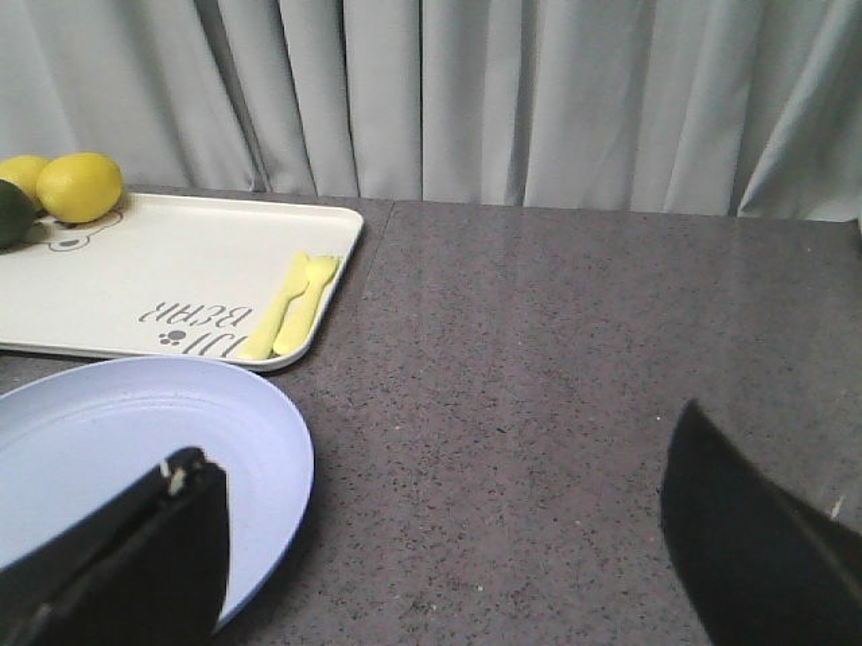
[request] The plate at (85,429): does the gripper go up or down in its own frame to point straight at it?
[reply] down
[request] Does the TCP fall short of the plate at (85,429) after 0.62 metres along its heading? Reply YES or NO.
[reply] NO
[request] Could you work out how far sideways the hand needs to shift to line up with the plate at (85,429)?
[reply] 0.220 metres to the left
